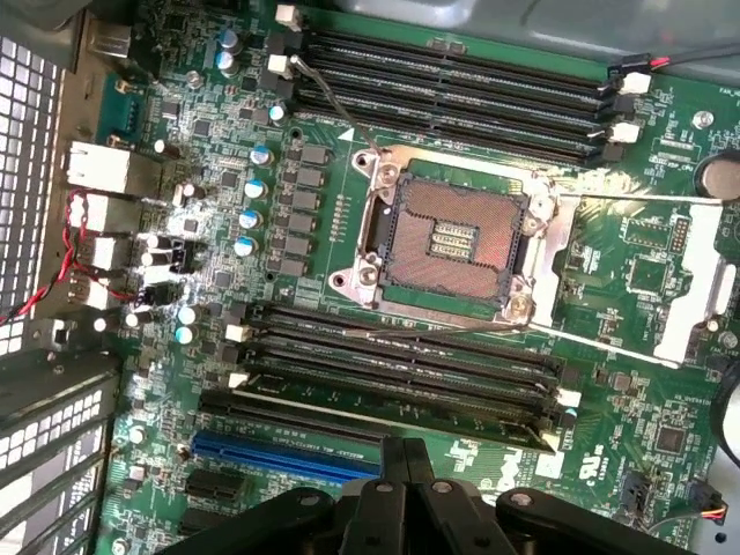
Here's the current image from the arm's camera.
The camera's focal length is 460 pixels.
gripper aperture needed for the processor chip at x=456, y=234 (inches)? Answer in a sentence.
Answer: Side to side, the width of the processor chip at x=456, y=234 is about 2.2 inches.
